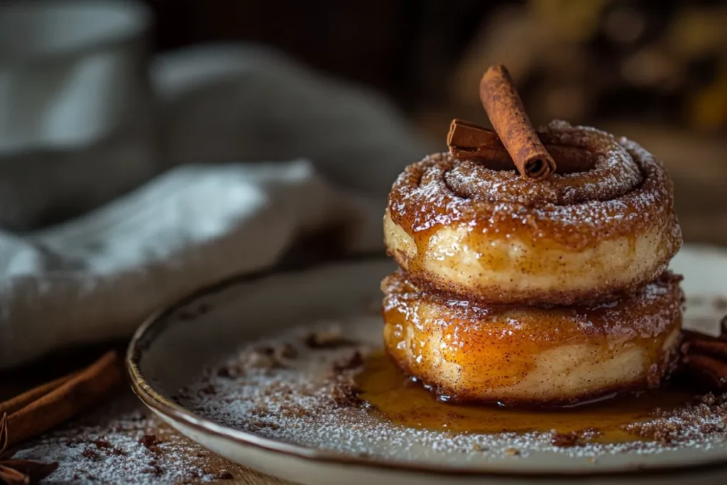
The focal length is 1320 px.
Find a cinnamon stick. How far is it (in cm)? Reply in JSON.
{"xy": [513, 124], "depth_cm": 37.6}
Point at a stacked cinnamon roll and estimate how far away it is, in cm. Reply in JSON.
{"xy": [534, 274], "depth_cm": 35.1}
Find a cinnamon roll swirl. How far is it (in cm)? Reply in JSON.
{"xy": [537, 221], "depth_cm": 34.9}
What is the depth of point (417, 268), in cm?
36.9
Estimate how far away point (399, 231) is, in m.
0.374
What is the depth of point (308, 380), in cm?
39.8
